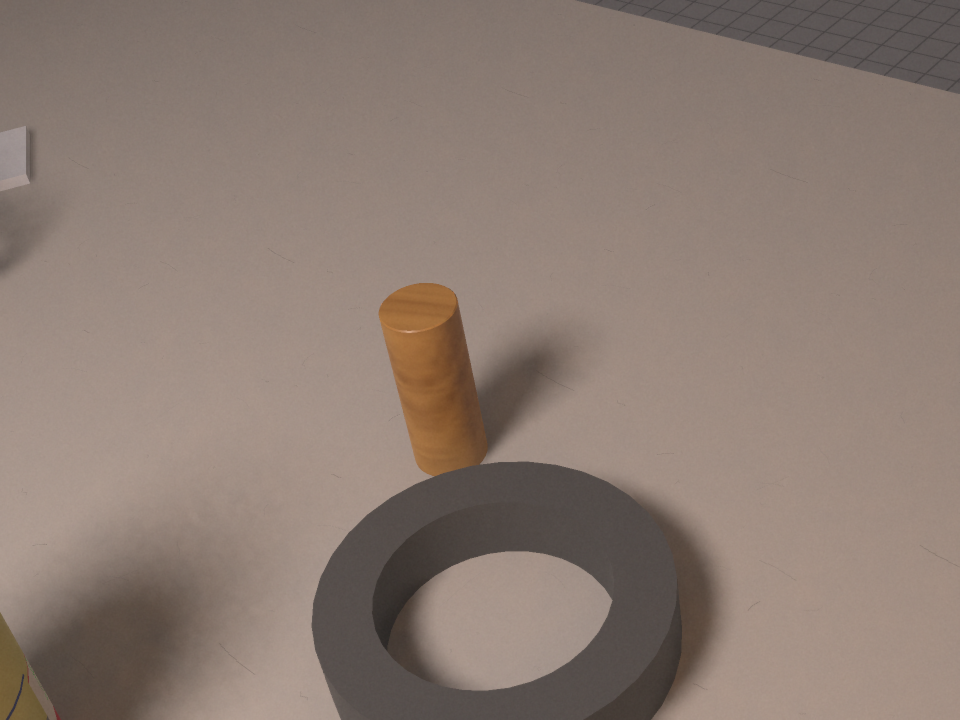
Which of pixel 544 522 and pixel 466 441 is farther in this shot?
pixel 466 441

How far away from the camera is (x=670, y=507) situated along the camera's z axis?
485 mm

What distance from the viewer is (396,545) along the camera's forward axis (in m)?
0.458

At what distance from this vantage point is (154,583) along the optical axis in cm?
49.5

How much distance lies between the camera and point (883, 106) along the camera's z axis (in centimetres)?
66.2

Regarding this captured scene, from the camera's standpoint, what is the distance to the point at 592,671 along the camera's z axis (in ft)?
1.336

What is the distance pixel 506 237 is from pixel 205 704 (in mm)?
261

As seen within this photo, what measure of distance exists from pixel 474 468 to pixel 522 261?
0.154m

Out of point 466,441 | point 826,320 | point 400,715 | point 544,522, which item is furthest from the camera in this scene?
point 826,320

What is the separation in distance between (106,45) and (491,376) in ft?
1.386

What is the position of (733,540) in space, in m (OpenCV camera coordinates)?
(0.085, 0.060, 0.469)

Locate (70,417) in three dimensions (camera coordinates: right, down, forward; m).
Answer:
(-0.168, 0.024, 0.576)

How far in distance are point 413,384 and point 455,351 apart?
1.9cm

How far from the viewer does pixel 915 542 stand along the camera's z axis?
1.498 feet

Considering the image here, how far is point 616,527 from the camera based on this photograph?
0.449 m

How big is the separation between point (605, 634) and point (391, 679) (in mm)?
65

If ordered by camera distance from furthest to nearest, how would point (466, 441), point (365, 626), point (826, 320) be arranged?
point (826, 320) > point (466, 441) > point (365, 626)

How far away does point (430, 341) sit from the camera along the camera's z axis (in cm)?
47.3

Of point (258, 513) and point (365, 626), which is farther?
point (258, 513)

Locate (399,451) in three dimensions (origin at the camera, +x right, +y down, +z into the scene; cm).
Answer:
(-3.0, 3.4, 52.9)

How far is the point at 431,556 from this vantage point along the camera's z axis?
472mm

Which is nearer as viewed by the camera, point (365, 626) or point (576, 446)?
point (365, 626)

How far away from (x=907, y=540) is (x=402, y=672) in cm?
17.1
